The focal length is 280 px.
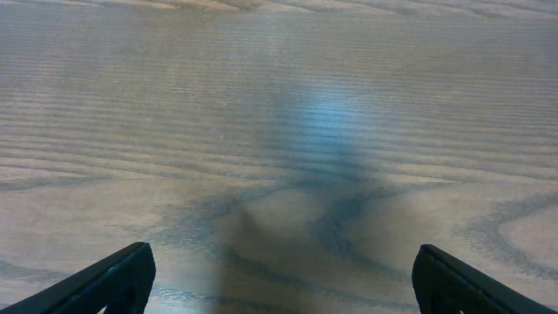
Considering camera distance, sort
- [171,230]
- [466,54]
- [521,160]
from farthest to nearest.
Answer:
[466,54] → [521,160] → [171,230]

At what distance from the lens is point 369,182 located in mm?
205

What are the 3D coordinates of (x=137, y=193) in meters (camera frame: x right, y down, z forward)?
(-0.101, 0.025, 0.198)

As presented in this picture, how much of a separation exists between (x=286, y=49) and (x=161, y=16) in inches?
5.03

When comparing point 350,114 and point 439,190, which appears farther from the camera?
point 350,114

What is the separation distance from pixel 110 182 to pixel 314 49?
20.0 centimetres

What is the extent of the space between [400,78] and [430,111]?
0.038 meters

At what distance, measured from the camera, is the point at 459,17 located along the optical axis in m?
0.282

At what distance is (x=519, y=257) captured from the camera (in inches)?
7.27

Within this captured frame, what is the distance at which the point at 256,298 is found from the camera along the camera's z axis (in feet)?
0.562

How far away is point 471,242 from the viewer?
18.8 centimetres

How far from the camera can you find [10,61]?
245 millimetres

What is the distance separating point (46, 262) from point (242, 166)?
0.453 feet

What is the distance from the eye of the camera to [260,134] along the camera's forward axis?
0.720 ft

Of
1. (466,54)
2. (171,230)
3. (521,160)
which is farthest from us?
(466,54)

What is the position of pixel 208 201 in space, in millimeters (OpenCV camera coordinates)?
(-50, 30, 197)

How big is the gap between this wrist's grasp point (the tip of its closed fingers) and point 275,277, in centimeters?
9.1

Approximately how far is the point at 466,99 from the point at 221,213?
22.1 cm

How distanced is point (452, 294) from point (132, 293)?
0.297 ft

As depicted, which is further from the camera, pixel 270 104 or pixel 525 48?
pixel 525 48

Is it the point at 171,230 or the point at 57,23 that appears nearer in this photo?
the point at 171,230

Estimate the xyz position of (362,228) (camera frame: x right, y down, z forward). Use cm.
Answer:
(5.5, 4.8, 19.1)

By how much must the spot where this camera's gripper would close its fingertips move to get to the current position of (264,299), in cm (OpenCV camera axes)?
(-0.9, 5.3, 7.6)

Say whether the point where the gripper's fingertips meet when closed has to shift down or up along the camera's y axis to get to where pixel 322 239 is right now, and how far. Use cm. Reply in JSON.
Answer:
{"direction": "down", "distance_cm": 2.0}

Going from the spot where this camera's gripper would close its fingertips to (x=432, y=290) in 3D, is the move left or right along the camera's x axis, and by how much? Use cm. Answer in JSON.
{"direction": "right", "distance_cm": 4.6}

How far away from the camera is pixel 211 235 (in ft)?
0.613

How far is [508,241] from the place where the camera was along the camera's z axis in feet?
0.620
